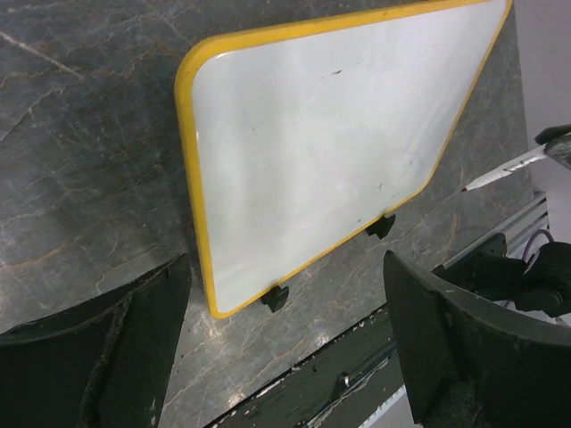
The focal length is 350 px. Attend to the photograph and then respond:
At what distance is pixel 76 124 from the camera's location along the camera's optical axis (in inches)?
9.27

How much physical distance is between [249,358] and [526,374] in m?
0.289

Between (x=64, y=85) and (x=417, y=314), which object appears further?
(x=64, y=85)

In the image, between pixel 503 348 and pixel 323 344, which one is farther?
pixel 323 344

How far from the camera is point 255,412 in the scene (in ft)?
1.059

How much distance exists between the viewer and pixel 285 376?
1.126 ft

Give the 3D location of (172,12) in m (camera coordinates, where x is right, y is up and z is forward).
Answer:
(-0.092, 0.157, 0.270)

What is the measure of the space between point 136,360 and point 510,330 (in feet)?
0.303

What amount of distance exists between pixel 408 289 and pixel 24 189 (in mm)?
237

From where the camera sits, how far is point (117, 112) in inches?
9.83

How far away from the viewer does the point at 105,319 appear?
82mm

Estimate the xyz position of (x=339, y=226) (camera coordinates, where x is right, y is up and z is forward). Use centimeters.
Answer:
(4.4, -1.1, 32.2)

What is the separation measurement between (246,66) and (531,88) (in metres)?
0.697

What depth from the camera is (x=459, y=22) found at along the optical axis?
25.0cm

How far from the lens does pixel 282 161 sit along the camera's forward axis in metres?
0.209

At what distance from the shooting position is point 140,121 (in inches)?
10.19

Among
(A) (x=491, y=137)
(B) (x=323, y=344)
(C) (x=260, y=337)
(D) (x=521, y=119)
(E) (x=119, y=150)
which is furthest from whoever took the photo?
(D) (x=521, y=119)

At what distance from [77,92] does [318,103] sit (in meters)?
0.166

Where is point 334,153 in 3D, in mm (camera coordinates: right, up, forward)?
(29, 41, 238)

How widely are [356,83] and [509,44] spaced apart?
56.0 centimetres

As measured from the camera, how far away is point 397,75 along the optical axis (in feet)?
0.777

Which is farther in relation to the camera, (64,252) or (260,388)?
(260,388)

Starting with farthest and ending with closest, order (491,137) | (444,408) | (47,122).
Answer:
(491,137) → (47,122) → (444,408)
